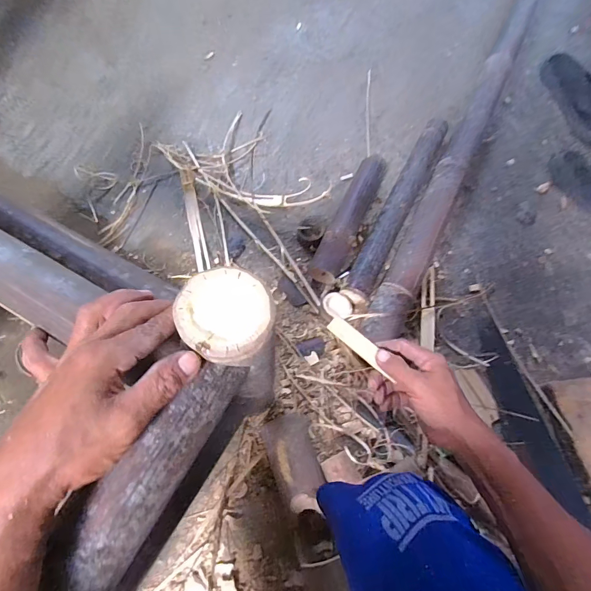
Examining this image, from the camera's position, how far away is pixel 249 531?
595 millimetres

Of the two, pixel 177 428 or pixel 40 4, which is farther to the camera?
pixel 40 4

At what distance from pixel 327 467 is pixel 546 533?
316 mm

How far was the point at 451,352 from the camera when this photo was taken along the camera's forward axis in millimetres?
725

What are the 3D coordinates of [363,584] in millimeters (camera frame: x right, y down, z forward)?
(71, 304, 385)

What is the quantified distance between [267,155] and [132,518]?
79.1 centimetres

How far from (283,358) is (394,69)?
0.794 m

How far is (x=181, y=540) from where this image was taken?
1.950ft

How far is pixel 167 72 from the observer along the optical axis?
95.2 cm

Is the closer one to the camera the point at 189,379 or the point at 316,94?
the point at 189,379

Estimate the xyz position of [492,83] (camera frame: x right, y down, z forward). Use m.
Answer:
(0.479, -0.512, 0.926)

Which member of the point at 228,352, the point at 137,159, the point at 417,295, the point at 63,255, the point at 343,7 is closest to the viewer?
the point at 228,352

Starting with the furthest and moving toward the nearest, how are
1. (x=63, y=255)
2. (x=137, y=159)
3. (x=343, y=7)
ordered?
(x=343, y=7)
(x=137, y=159)
(x=63, y=255)

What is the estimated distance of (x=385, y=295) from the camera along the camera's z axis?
0.693 metres

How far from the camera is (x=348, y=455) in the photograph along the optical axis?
605 millimetres

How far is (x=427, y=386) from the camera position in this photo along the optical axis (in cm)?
40.7

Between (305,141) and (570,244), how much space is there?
0.630 metres

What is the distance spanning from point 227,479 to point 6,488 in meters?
0.467

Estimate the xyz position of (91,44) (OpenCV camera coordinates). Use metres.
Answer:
(-0.525, -0.644, 0.979)

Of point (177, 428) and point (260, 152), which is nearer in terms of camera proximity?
point (177, 428)

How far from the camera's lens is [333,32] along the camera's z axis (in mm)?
1019

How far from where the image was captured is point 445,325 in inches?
29.28

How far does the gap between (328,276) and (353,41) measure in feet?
2.254
